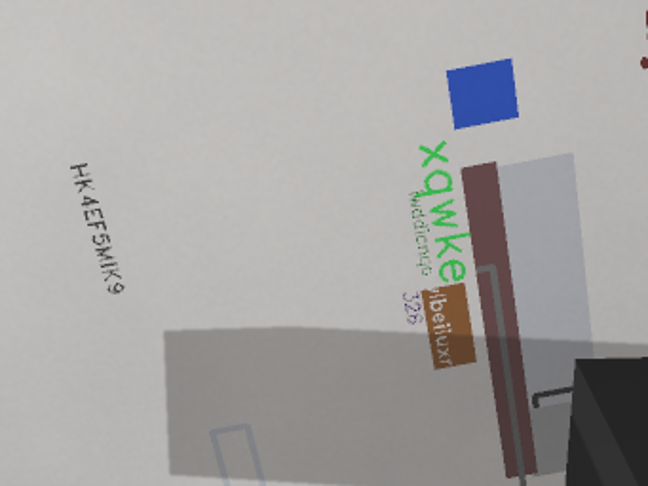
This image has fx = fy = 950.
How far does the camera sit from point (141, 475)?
12.3 cm
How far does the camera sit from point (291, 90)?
10.7 cm
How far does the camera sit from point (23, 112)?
10.8 cm
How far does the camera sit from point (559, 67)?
10.7 cm
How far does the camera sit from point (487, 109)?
10.8 cm
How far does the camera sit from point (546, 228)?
11.3 cm
